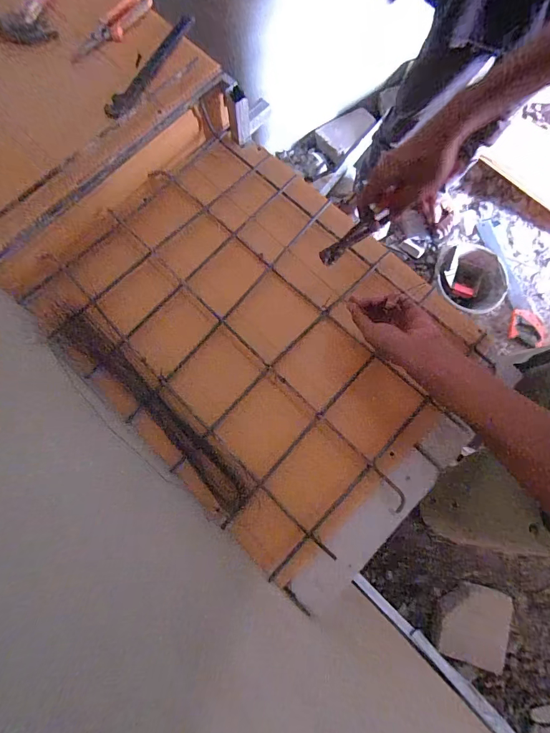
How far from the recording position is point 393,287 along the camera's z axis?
645 mm

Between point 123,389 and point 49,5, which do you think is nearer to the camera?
point 123,389

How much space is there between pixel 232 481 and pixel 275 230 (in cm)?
44.5

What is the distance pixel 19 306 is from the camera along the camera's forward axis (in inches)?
24.07

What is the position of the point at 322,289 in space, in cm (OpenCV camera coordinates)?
(8.4, -13.7, 65.8)

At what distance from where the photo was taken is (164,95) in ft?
2.094

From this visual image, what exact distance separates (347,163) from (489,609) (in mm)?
1742

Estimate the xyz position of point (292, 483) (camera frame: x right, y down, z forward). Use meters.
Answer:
(0.027, 0.185, 0.586)

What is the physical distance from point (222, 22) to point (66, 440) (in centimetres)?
132.1

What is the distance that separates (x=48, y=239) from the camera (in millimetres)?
641

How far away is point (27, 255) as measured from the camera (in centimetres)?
62.5

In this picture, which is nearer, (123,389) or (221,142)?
(123,389)

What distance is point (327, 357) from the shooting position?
62.2cm

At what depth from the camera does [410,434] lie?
607 millimetres

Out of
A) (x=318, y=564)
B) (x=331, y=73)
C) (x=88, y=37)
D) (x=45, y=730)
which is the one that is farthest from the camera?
(x=331, y=73)

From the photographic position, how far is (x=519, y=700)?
116.6 cm

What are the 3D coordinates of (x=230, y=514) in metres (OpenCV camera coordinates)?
(-0.069, 0.230, 0.575)

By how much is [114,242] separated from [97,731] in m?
0.692

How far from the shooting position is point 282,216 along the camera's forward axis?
682 millimetres

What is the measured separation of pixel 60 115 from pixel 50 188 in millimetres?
172

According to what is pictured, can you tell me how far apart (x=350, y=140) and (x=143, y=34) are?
112.5cm

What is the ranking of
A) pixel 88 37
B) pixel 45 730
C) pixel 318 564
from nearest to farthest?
pixel 45 730
pixel 318 564
pixel 88 37
